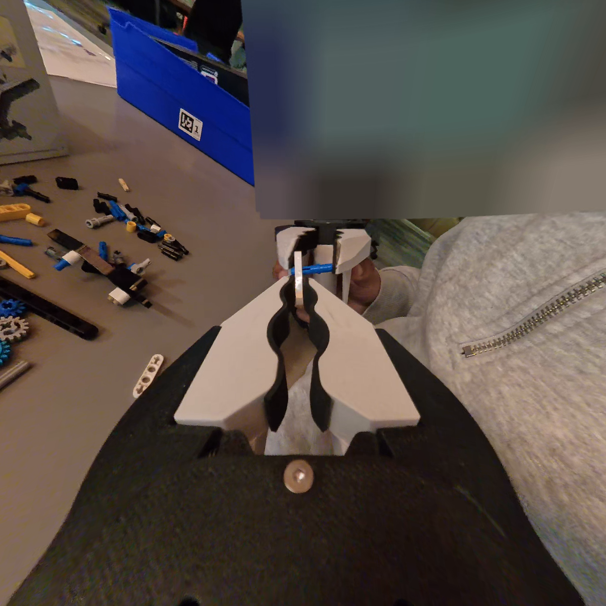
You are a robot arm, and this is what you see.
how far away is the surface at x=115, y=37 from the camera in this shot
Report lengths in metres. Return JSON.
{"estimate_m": 0.372}
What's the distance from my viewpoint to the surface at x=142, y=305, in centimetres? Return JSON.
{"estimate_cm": 18.6}
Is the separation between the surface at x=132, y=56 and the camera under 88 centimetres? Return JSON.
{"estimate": true}
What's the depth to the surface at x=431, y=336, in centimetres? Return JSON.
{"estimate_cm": 18.4}
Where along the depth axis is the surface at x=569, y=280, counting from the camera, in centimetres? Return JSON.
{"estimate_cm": 12.5}
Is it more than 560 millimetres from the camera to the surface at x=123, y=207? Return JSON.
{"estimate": false}
